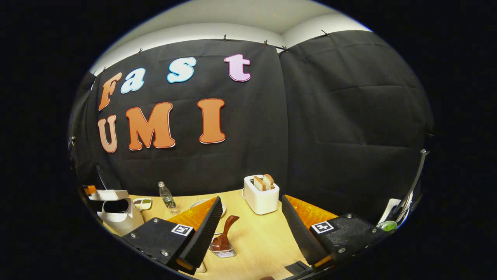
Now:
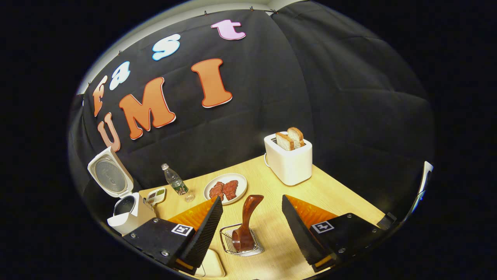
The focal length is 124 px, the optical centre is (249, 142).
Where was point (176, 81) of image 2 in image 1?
[182, 110]
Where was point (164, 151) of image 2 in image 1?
[158, 169]
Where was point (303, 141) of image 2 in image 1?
[273, 185]
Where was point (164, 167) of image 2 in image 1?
[161, 184]
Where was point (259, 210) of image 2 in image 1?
[233, 228]
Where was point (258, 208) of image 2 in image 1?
[233, 226]
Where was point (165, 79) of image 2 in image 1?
[173, 106]
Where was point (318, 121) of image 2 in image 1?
[293, 166]
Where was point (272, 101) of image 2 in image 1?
[257, 146]
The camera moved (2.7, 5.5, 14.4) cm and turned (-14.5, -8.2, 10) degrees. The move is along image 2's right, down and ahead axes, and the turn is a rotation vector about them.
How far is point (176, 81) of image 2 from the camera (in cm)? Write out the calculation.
In image 1: (182, 110)
Lens distortion: too large to triangulate
Depth by eye ≈ 49.6 cm
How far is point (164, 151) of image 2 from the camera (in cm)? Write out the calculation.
In image 1: (158, 169)
Lens distortion: too large to triangulate
Depth by eye ≈ 60.3 cm
